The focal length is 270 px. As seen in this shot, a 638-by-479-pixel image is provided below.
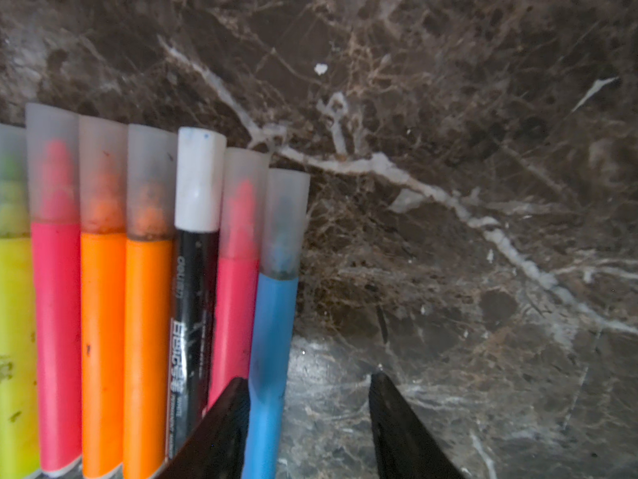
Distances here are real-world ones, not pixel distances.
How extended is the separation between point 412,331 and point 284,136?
0.300ft

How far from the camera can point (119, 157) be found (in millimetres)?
87

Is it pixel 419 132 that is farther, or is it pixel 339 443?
pixel 339 443

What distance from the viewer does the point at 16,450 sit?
10.1cm

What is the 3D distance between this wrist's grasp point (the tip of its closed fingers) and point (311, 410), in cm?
3.3

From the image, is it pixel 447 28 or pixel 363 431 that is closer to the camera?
pixel 447 28

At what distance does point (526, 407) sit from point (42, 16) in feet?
0.789

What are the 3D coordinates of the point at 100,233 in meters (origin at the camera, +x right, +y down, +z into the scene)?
(-0.076, -0.002, 0.090)

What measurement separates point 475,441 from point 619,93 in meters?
0.146

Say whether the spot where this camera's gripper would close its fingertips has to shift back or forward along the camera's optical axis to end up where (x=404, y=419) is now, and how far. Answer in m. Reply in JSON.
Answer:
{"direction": "back", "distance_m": 0.022}

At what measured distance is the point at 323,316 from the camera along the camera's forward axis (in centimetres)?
11.3

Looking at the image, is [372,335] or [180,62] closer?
[180,62]

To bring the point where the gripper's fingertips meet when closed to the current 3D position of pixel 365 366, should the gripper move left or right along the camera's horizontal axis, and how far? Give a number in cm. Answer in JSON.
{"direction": "right", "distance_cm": 2.3}

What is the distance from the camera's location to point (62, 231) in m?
0.090

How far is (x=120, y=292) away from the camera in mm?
96

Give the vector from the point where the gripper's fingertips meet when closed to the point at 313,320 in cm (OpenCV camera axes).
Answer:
(0.1, -1.8, 1.8)

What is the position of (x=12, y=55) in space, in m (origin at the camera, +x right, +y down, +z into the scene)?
(-0.108, -0.060, 0.089)

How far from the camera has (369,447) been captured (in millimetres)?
125

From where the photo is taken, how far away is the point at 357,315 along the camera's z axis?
11.4 cm

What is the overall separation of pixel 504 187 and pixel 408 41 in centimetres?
6.3

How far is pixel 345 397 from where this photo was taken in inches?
4.72

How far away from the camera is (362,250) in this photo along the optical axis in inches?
4.29

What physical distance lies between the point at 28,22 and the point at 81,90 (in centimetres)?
2.5

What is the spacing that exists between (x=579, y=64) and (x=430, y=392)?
5.25 inches

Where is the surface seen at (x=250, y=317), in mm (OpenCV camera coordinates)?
(-26, 27, 100)
